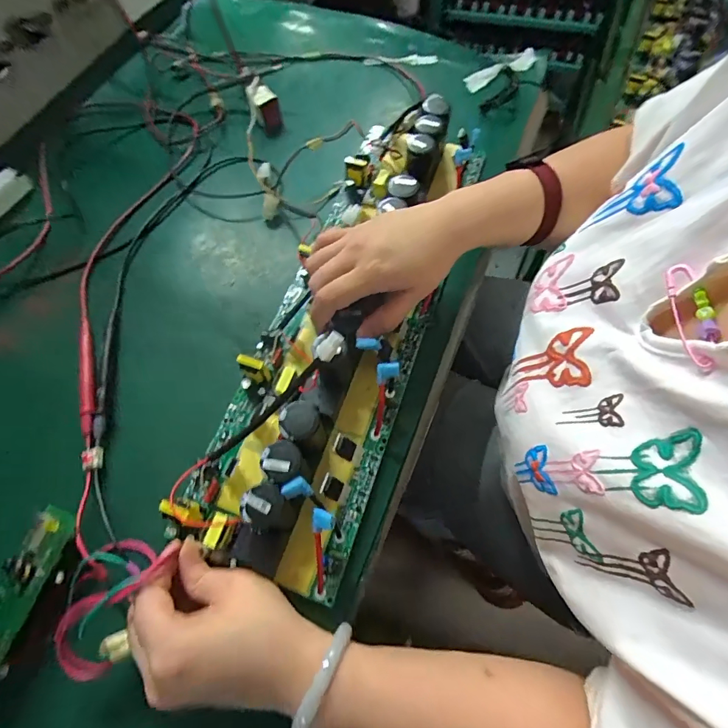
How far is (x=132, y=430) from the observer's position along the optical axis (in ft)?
1.163

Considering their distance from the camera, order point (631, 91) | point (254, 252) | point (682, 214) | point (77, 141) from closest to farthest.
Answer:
point (682, 214) < point (254, 252) < point (77, 141) < point (631, 91)

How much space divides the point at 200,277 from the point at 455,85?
401 mm

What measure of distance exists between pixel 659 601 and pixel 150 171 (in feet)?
2.044

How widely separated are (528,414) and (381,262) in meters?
0.151

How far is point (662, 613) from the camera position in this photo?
0.627 feet

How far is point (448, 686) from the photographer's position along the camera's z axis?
25.4cm

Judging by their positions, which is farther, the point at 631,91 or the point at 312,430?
the point at 631,91

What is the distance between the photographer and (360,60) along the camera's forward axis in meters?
0.538

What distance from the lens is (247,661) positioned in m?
0.231

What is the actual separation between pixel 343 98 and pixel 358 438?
44.9 centimetres

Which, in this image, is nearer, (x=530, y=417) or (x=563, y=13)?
(x=530, y=417)

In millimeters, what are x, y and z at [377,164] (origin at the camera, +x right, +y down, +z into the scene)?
(15, -222, 453)

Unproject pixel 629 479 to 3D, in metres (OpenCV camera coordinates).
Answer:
(0.129, 0.056, 0.198)

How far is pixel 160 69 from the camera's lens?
1.669 feet

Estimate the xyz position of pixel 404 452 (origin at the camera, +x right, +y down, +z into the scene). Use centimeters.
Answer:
(3.4, 7.5, 34.7)

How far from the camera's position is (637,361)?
0.714 feet

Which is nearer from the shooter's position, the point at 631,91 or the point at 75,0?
the point at 75,0

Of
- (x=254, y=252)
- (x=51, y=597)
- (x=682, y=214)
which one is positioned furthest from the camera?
(x=254, y=252)

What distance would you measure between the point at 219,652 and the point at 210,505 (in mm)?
112

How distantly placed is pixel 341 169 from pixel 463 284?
23.5 centimetres

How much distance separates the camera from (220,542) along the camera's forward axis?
288 mm

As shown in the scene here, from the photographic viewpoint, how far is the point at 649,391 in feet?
0.677
